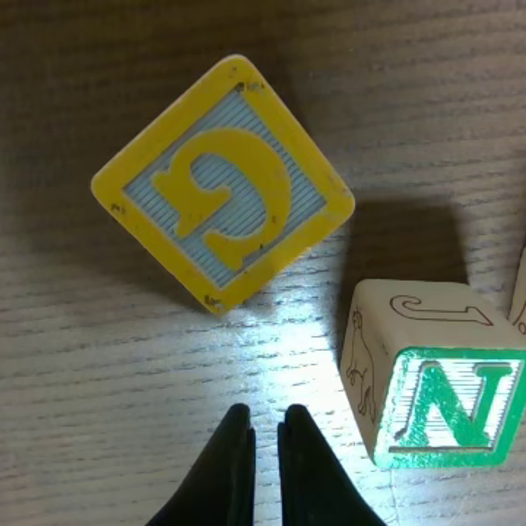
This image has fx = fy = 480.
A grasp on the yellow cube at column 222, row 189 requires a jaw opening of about 3.0 centimetres.
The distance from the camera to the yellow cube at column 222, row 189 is 7.2 centimetres.
